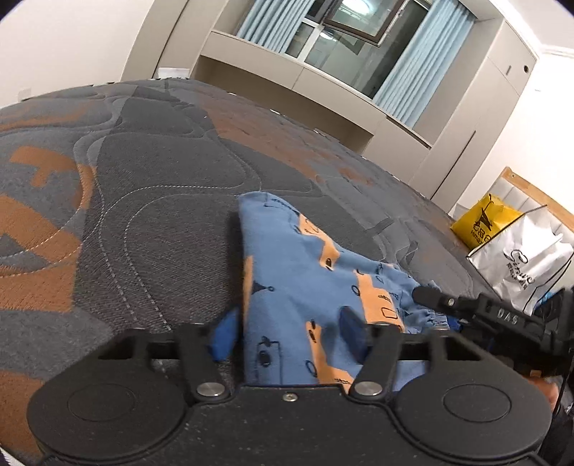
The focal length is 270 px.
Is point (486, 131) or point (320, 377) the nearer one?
point (320, 377)

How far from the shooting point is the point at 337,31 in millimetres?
1978

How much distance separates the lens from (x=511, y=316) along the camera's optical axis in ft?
0.49

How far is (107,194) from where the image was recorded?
0.21m

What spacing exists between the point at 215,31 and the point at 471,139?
220.7cm

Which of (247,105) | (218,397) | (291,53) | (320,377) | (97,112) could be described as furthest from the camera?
(291,53)

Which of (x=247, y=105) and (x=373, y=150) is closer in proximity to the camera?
(x=247, y=105)

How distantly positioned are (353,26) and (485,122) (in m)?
1.53

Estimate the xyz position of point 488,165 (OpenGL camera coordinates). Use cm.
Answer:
(176.7, 71.8, -184.4)

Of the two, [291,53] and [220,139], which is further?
[291,53]

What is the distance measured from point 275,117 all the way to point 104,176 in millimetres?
990

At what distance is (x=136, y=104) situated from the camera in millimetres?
442

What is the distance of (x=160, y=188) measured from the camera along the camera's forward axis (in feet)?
0.84

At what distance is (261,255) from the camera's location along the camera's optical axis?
0.17 meters

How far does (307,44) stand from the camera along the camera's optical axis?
1.99 m

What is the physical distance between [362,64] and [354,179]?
225.2 centimetres

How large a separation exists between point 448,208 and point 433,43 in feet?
5.36

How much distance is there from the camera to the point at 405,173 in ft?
6.57

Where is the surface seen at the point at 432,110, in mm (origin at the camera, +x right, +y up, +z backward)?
(1300, 1243, -1999)

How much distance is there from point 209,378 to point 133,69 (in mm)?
2272

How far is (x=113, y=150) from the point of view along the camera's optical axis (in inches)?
10.51

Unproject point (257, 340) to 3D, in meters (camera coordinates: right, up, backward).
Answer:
(-0.018, -0.050, -0.135)

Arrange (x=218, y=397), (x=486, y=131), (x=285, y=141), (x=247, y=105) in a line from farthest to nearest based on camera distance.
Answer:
(x=486, y=131)
(x=247, y=105)
(x=285, y=141)
(x=218, y=397)
